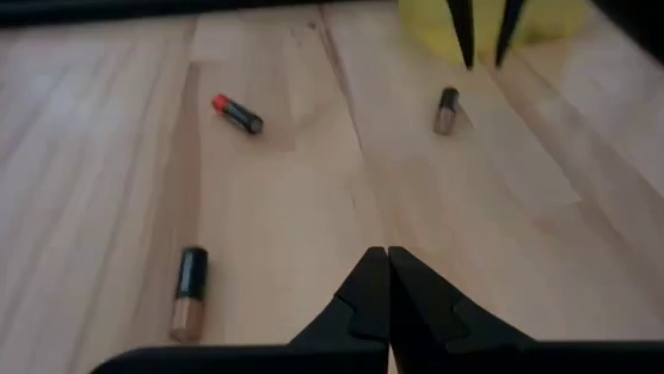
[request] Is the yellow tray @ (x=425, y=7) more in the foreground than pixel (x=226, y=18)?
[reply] Yes
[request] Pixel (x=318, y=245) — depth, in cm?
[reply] Its depth is about 22.9 cm.
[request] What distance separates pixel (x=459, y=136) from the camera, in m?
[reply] Maybe 0.292 m.
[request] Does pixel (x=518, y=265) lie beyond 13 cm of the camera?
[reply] Yes
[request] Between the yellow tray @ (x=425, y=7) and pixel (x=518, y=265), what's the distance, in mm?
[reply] That's roughly 275 mm.
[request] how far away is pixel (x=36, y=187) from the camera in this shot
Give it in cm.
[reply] Close to 27.5 cm.
